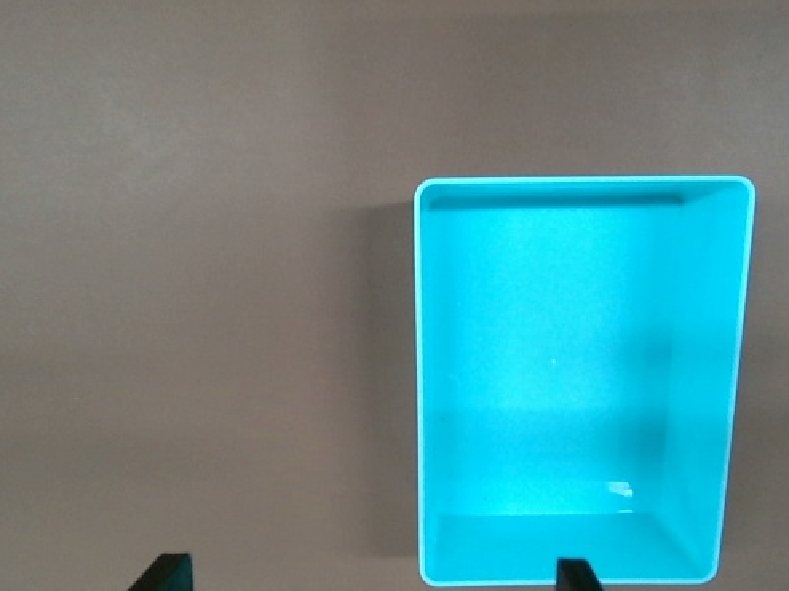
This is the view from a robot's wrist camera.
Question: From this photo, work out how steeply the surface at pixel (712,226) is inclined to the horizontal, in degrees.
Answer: 86 deg

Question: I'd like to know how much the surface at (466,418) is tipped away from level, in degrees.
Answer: 0 deg

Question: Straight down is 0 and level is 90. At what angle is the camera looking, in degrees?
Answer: 9 deg

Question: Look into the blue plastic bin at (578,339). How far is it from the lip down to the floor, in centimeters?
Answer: 9.1 cm

